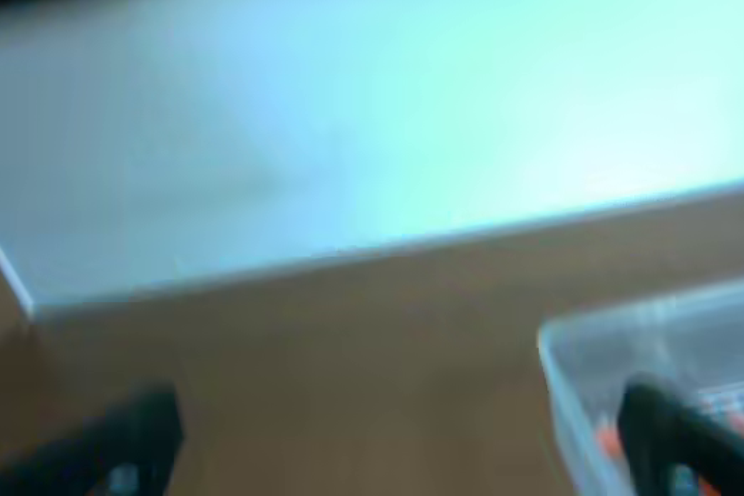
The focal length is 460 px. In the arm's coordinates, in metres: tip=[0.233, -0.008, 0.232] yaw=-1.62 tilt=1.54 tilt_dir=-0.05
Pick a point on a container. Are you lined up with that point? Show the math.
Container: pixel (687, 338)
Where the gripper would land if lowered straight down: below the image
Gap right in the image ~ 0.186 m
Gap up in the image ~ 0.198 m
Image right, in the arm's axes = (cos(yaw), sin(yaw)) = (cos(-1.62), sin(-1.62)) = (-0.049, -0.999)
Image up, in the arm's axes = (-sin(yaw), cos(yaw)) = (0.999, -0.049)
Move = gap right * image right + gap up * image up = 0.186 * (-0.049, -0.999) + 0.198 * (0.999, -0.049) = (0.189, -0.196) m
Goal = tip + move = (0.233, -0.008) + (0.189, -0.196) = (0.422, -0.204) m
Length of the move = sqrt(0.189**2 + (-0.196)**2) = 0.272 m
Lined up (within 0.02 m)? 0.272 >= 0.02, so no
